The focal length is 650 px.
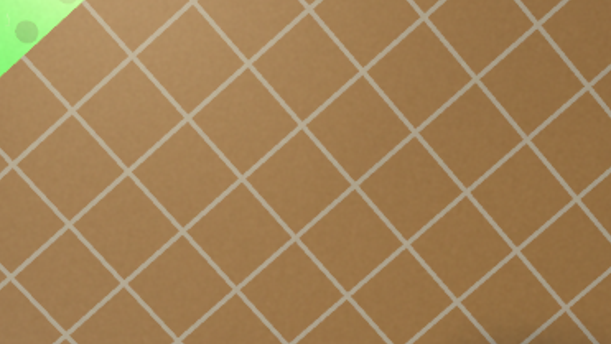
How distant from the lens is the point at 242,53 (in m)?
0.216

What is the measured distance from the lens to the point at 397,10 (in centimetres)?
21.6

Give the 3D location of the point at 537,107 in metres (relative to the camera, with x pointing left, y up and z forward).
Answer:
(-0.077, 0.021, 0.218)

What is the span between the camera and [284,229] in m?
0.218

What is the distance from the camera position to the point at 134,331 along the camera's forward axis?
219 mm

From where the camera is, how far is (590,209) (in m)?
0.219

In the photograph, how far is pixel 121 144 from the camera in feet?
0.709

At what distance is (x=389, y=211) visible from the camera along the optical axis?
218 millimetres

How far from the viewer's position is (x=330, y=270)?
0.719 ft

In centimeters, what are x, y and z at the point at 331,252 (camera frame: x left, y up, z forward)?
(-0.9, -2.7, 21.9)

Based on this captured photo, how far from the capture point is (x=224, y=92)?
216 millimetres
